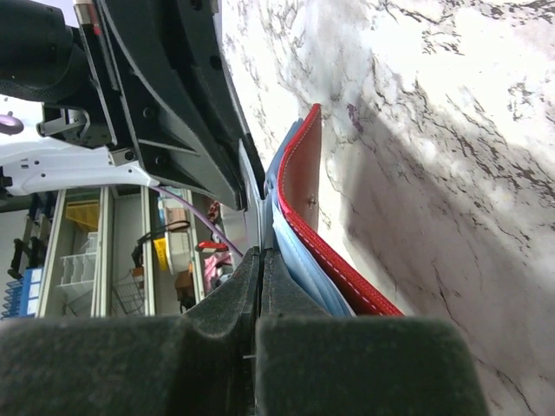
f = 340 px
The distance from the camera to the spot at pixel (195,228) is 2.616 m.
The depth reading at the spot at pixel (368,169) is 0.206 m.
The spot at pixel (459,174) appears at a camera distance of 0.138 m.
